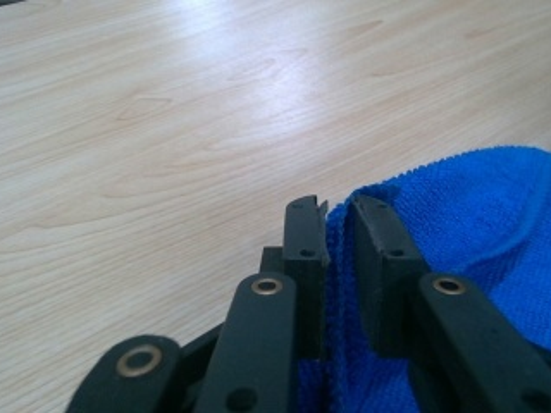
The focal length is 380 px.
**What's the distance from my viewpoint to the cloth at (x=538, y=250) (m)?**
Depth: 0.146 m.

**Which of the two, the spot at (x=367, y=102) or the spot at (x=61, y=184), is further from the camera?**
My answer is the spot at (x=367, y=102).

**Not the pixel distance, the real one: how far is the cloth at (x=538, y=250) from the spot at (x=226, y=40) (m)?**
approx 0.229 m

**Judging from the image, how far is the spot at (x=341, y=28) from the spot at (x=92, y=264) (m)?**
I get 0.229 m.

